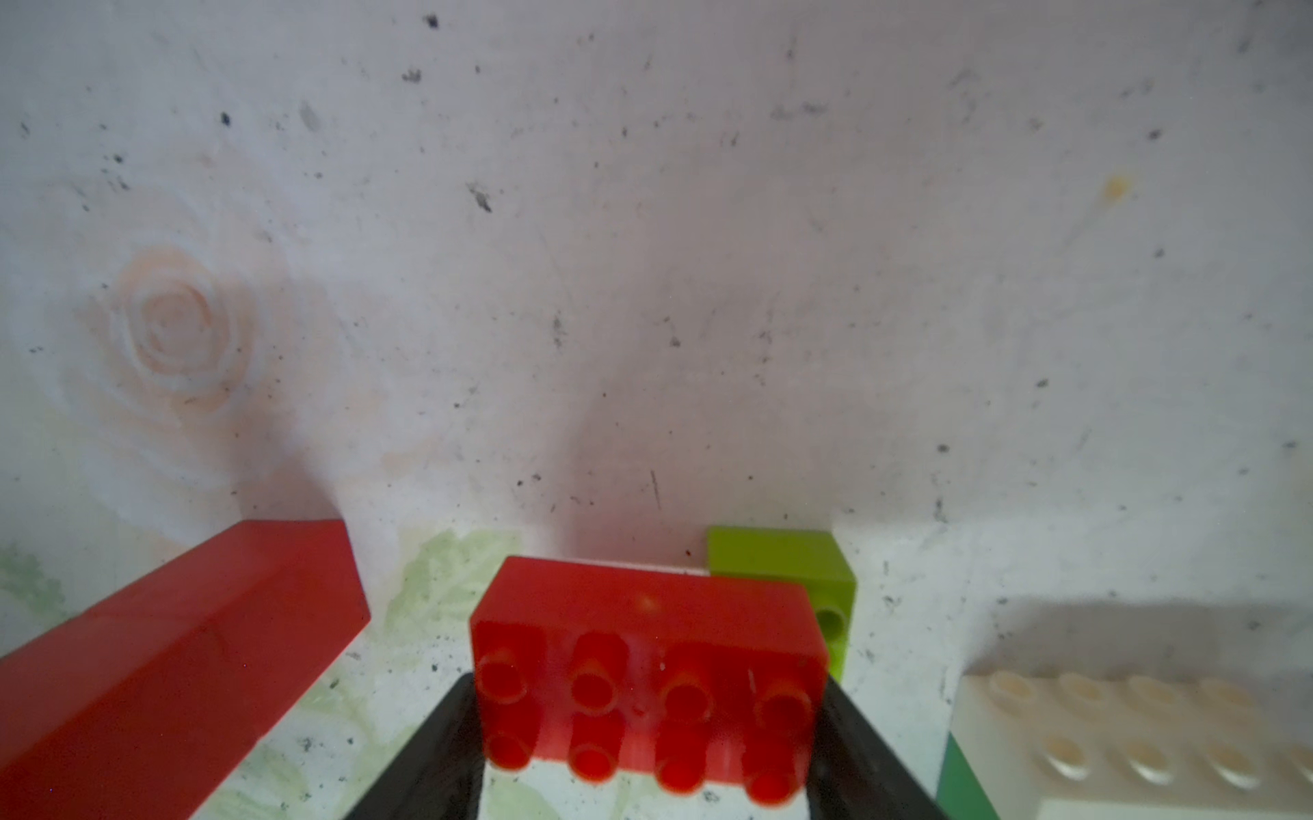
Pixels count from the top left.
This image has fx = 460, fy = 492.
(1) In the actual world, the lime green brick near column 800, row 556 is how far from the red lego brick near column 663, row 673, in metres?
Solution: 0.045m
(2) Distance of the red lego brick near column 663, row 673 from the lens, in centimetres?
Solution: 8.0cm
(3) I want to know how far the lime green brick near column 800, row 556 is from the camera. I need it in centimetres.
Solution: 10.8cm
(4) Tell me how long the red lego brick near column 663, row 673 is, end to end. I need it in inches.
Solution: 2.4in
